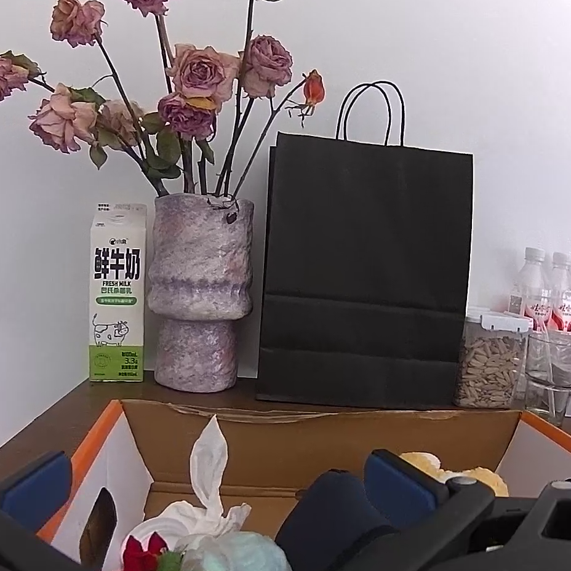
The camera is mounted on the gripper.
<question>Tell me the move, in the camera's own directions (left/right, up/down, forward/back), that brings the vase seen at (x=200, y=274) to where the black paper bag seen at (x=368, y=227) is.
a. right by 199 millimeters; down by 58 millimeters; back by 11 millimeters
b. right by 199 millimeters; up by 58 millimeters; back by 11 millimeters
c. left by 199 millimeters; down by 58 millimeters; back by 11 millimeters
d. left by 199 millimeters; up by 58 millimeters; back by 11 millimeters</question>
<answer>b</answer>
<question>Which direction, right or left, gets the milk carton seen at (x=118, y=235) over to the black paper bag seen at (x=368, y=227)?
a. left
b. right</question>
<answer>b</answer>
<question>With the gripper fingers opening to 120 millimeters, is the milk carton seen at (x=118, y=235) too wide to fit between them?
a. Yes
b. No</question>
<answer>b</answer>
